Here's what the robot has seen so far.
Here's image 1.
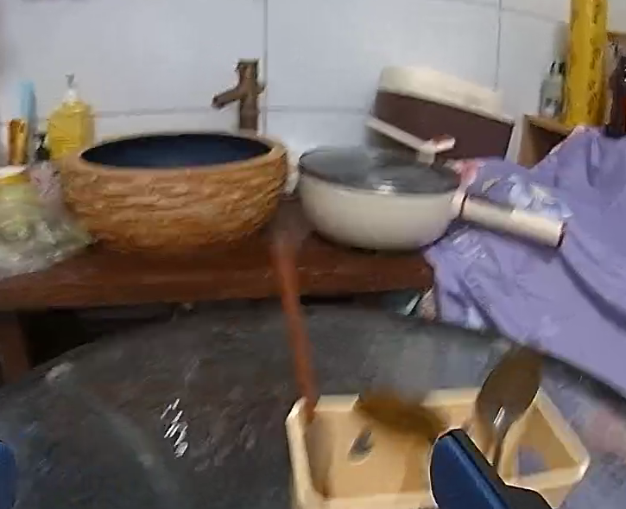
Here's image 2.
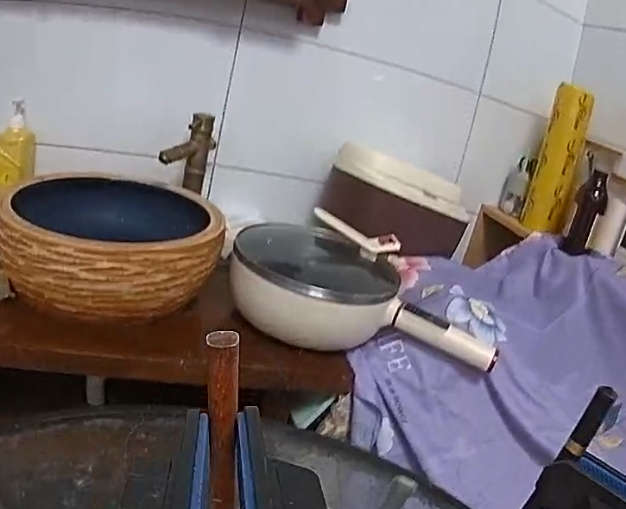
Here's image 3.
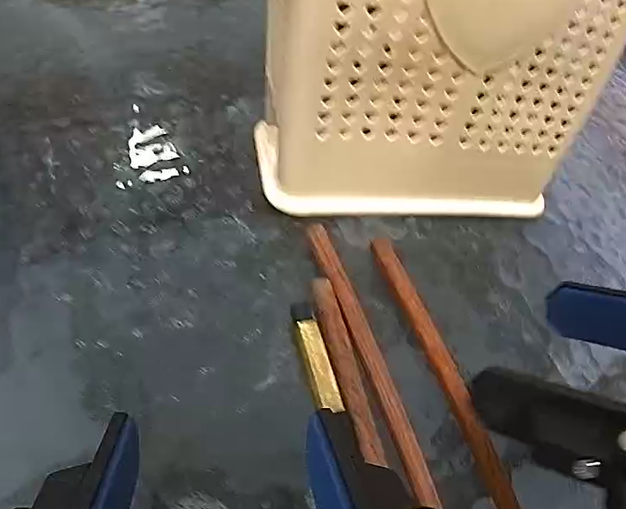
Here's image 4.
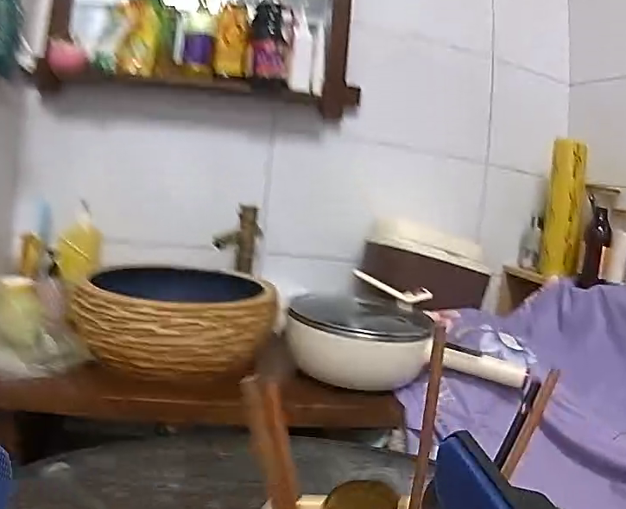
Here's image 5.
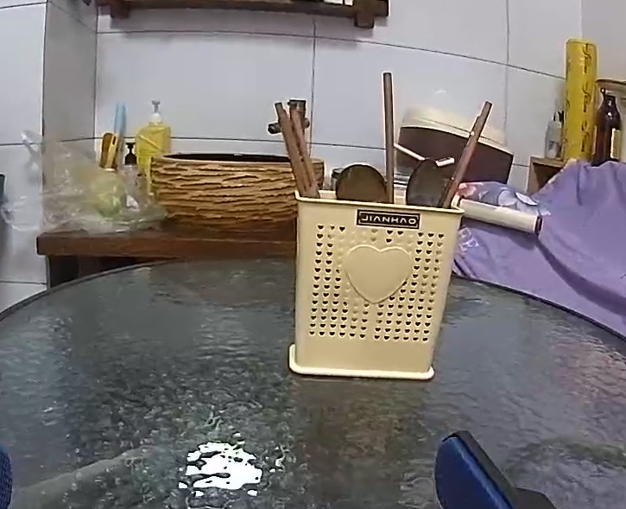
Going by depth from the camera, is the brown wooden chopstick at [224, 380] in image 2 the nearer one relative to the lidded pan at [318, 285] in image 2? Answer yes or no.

yes

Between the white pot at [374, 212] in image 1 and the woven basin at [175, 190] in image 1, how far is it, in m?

about 0.296 meters

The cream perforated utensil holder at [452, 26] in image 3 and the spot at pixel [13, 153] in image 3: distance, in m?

about 0.195 meters

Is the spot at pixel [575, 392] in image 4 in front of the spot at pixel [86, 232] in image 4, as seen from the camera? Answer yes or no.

yes

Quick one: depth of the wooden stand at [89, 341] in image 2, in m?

about 0.687 meters

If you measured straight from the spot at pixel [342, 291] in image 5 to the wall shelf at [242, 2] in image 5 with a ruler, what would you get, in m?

about 1.057 meters

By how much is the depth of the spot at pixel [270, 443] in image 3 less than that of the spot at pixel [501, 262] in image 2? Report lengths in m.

0.982 meters

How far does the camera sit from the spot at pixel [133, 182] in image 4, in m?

about 1.155 meters

